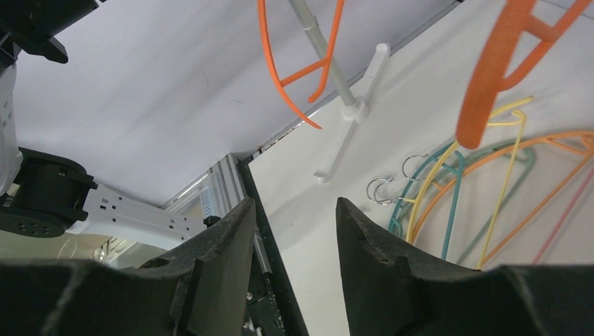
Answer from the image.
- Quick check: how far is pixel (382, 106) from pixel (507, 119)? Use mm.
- 233 millimetres
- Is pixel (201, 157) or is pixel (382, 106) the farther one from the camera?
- pixel (201, 157)
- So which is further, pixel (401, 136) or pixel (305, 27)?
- pixel (401, 136)
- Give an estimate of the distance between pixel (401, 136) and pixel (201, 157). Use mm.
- 525 millimetres
